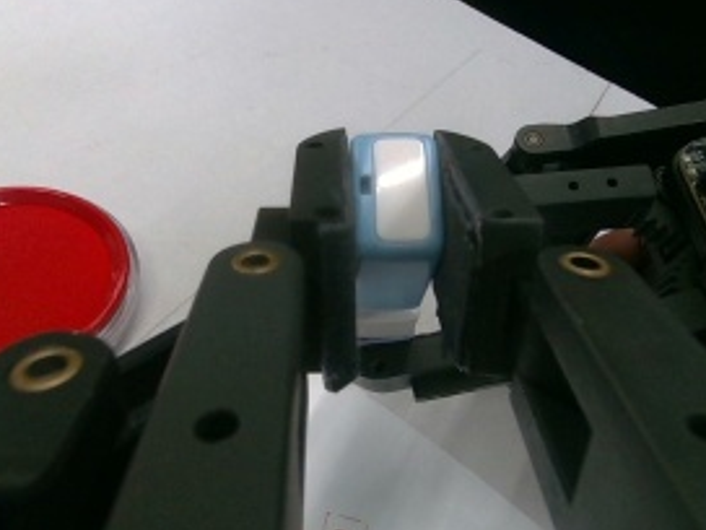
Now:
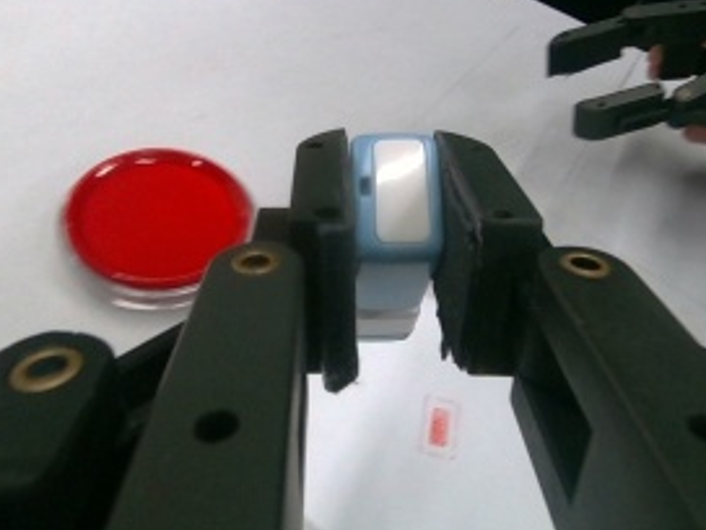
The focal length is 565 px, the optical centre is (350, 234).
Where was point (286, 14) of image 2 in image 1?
[217, 27]
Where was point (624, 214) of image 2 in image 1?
hidden
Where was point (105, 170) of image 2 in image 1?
out of view
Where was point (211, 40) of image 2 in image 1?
[122, 54]
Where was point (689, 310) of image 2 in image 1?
hidden
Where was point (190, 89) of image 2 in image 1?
[86, 111]
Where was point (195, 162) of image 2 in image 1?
[68, 204]
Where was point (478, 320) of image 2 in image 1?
on the gripper
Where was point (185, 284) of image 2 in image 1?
hidden
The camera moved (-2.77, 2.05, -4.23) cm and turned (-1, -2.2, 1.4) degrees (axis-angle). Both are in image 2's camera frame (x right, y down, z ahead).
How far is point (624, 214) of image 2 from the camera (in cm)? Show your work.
Same point in image 1: hidden, so can't triangulate
Estimated depth ≈ 32.8 cm
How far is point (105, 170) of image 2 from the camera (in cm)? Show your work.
Same point in image 1: out of view, so can't triangulate
Estimated depth ≈ 24.1 cm
